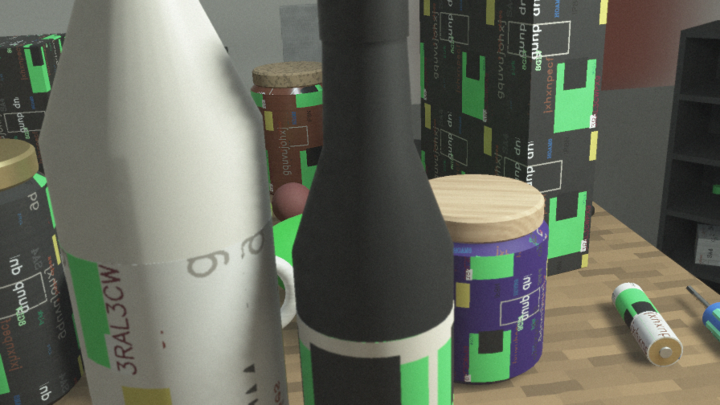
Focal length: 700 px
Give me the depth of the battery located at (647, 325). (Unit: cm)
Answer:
42.4
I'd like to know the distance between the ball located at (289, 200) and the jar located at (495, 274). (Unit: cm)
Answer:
29.3
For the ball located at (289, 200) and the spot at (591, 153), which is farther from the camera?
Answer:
ball located at (289, 200)
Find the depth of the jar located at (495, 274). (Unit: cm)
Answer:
37.6
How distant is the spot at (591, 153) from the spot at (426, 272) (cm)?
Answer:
31.8
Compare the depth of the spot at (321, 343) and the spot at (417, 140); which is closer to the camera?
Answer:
spot at (321, 343)
